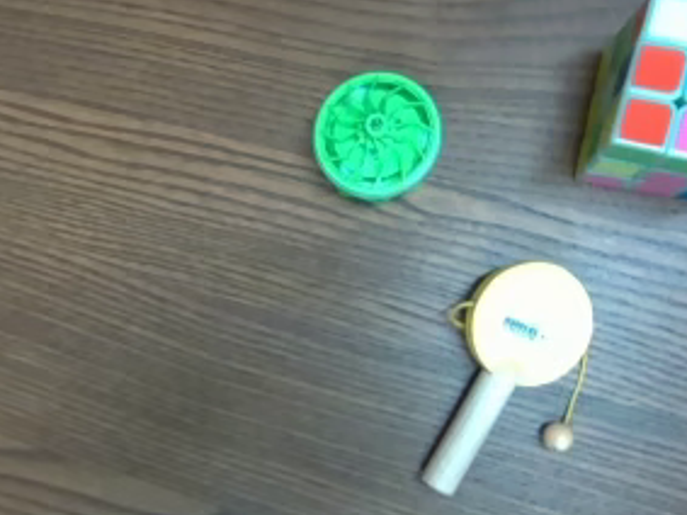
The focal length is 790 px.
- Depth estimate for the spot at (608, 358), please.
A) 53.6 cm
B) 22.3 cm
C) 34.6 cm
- C
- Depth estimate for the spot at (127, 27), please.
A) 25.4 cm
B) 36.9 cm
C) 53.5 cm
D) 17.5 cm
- B
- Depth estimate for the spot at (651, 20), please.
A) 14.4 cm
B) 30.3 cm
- B
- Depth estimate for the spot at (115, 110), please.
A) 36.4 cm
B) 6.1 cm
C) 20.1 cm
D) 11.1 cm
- A
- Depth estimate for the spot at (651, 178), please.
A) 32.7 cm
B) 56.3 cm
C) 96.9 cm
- A
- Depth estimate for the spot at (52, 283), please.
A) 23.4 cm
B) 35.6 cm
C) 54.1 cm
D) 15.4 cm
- B
